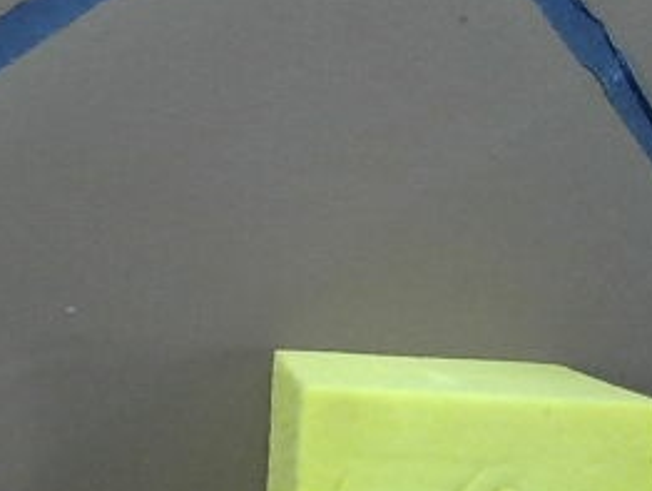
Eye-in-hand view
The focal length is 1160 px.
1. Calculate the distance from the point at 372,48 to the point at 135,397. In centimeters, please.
9 centimeters or so.
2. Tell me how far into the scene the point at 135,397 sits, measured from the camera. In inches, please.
The point at 135,397 sits about 10 inches away.
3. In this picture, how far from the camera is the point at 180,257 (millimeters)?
It's about 250 millimeters away.
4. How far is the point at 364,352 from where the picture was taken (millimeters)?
Maybe 255 millimeters.
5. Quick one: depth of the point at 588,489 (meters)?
It's 0.20 meters away.
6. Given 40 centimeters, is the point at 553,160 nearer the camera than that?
yes
